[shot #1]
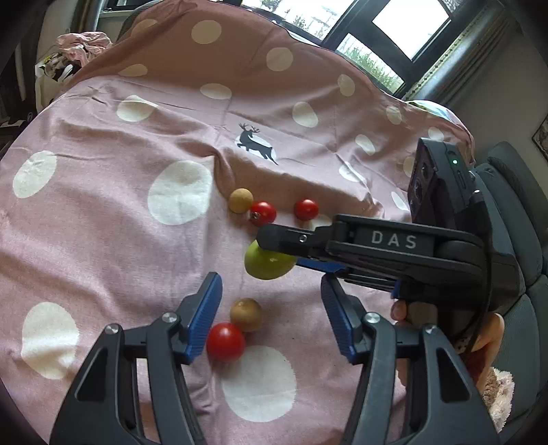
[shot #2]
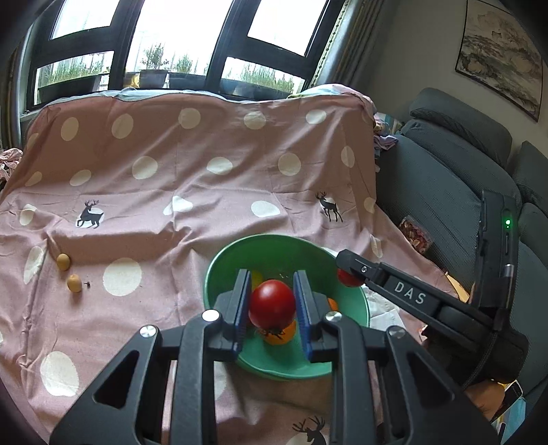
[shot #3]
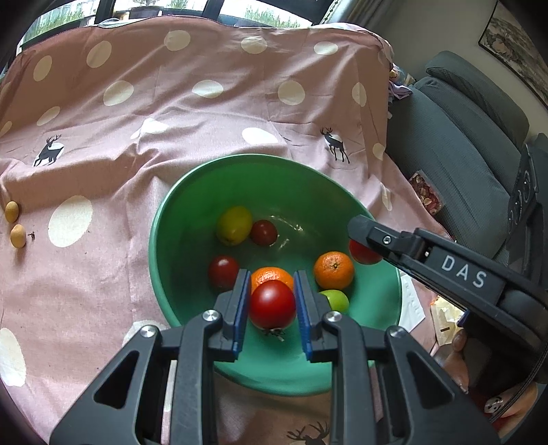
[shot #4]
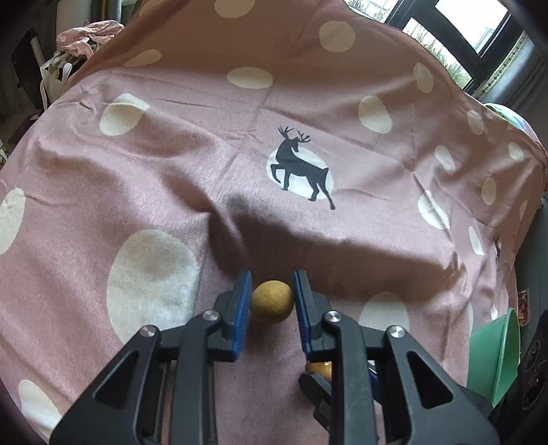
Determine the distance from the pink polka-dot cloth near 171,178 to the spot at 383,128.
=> Approximately 0.296 m.
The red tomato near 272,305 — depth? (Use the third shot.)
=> Roughly 0.106 m from the viewpoint.
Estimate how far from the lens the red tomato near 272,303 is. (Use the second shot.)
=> The depth is 0.106 m.
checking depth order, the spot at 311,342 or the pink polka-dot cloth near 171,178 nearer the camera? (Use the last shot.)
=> The spot at 311,342, it seems.
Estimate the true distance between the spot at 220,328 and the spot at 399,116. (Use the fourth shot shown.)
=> It comes to 0.382 m.
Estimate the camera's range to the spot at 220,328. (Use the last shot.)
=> It's about 0.076 m away.
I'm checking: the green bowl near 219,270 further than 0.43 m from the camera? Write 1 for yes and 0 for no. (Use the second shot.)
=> 0
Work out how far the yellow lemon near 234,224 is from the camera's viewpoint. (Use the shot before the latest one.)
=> Maybe 0.198 m.
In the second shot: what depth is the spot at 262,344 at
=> Somewhere near 0.239 m.
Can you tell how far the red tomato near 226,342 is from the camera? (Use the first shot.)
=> It's roughly 0.124 m from the lens.
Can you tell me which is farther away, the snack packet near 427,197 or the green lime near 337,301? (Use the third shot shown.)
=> I'd go with the snack packet.
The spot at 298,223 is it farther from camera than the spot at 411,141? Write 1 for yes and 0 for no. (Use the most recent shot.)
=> 0
